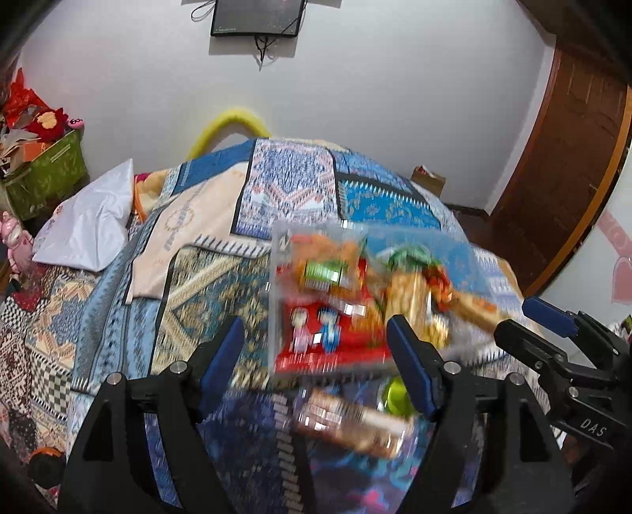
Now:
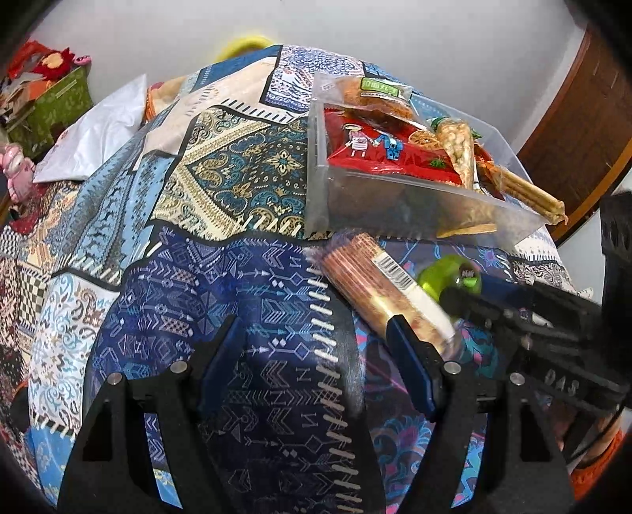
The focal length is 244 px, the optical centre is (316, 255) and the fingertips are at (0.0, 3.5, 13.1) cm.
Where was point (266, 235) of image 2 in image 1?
[242, 390]
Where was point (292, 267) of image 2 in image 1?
[263, 414]
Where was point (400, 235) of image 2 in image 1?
[353, 377]
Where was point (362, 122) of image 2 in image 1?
[309, 305]
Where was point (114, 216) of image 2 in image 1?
[117, 346]
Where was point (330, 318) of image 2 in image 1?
[292, 453]
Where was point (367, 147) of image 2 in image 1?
[307, 349]
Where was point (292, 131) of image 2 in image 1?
[261, 271]
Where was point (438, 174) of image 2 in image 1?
[374, 354]
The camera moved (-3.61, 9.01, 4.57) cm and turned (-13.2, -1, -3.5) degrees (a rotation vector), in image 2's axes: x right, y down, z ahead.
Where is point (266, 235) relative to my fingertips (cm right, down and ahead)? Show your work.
Same point in image 1: (242, 390)
Lens distortion: too large to triangulate
Depth ~ 17.8 cm
Right of the camera = (x - centre x) * depth / focal length = (266 - 316) * 17.8 / 244 = -3.6 cm
Down from the camera = (y - centre y) * depth / focal length = (235 - 255) * 17.8 / 244 = -1.5 cm
Offset = (right, down, depth) - fingertips = (-3.6, -1.5, 17.8) - (0.0, 3.5, 13.1) = (-3.6, -5.0, 4.7) cm
Between the fingers? no
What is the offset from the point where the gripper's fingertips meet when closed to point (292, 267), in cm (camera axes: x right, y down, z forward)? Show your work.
Same point in image 1: (263, 414)
Lens distortion: too large to triangulate
Depth ~ 17.2 cm
Right of the camera = (x - centre x) * depth / focal length = (292 - 316) * 17.2 / 244 = -1.7 cm
Down from the camera = (y - centre y) * depth / focal length = (267 - 255) * 17.2 / 244 = 0.8 cm
Offset = (right, down, depth) - fingertips = (-1.7, 0.8, 17.2) - (0.0, 3.5, 13.1) = (-1.7, -2.7, 4.1) cm
Between the fingers? no
